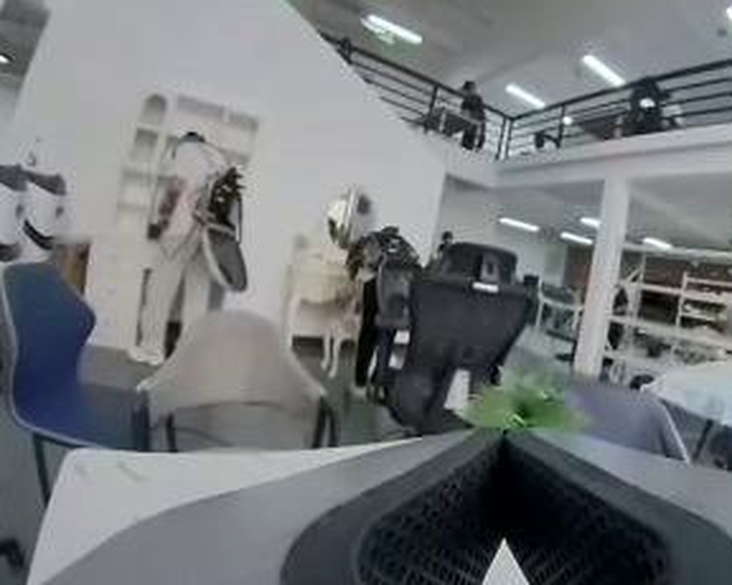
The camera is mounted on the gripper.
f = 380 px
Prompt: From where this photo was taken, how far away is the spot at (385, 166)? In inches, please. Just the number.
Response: 140.3

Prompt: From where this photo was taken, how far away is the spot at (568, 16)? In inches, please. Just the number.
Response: 169.6

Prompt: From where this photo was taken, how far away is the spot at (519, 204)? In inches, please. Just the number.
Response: 253.7

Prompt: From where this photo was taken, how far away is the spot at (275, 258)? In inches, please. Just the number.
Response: 130.5

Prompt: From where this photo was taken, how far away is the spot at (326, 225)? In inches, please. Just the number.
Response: 135.2

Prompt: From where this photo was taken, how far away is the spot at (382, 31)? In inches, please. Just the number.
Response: 265.1

